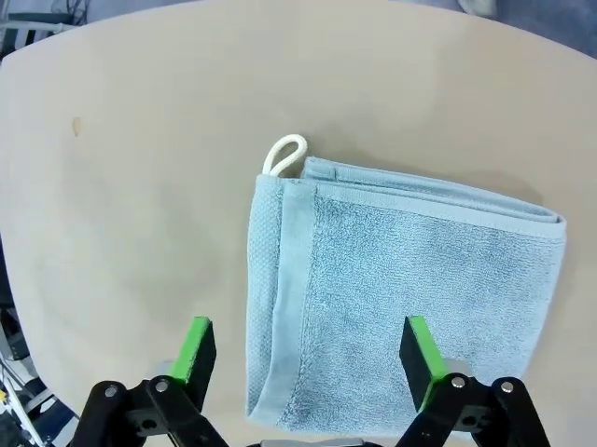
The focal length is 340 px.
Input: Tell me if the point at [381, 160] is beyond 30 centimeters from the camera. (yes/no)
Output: No.
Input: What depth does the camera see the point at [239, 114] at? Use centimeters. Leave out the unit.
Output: 20.9
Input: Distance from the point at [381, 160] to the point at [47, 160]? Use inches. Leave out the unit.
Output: 13.5
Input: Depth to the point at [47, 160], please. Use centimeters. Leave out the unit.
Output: 29.5
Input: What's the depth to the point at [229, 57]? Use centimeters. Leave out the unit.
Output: 20.0
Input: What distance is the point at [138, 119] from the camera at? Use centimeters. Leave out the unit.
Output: 23.7
